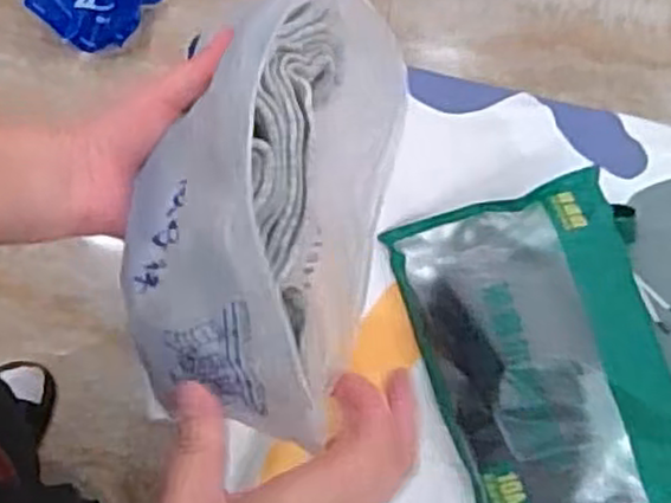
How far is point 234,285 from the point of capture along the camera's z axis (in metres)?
0.338

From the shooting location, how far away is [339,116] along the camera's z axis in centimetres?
40.0

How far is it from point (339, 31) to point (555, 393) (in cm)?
38.0

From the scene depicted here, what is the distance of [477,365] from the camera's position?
67.7 centimetres

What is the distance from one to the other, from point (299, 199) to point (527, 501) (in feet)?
1.399

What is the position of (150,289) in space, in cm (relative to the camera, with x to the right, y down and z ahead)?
(-8.1, 1.6, 36.7)

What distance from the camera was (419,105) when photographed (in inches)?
28.98

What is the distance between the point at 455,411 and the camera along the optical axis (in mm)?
690

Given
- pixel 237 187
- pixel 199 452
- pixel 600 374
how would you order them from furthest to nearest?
pixel 600 374, pixel 237 187, pixel 199 452

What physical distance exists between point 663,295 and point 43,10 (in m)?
1.123

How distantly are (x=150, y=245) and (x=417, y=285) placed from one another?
14.23 inches

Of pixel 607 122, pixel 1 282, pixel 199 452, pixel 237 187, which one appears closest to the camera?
pixel 199 452

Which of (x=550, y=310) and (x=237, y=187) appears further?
(x=550, y=310)

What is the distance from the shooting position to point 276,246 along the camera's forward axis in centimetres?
36.6

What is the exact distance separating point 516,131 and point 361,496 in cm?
52.1

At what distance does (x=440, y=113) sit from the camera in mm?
744

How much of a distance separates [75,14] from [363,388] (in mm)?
1275

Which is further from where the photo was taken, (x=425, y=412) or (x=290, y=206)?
(x=425, y=412)

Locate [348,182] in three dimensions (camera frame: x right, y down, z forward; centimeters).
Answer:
(0.6, -3.0, 37.4)

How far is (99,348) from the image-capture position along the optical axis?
1299 millimetres

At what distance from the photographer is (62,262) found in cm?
130.9

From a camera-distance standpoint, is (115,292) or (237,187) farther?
(115,292)

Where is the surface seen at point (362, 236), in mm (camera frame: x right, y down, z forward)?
(12, -7, 367)
